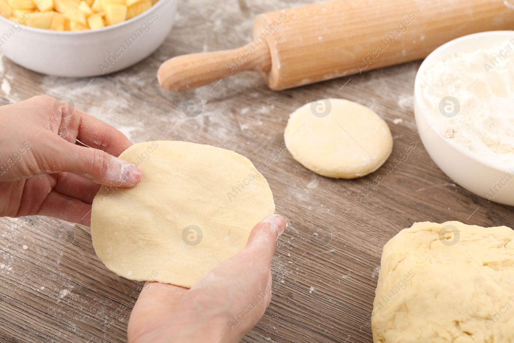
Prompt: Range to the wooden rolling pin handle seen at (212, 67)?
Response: 0.438 meters.

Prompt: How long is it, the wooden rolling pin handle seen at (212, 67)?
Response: 0.090 meters.

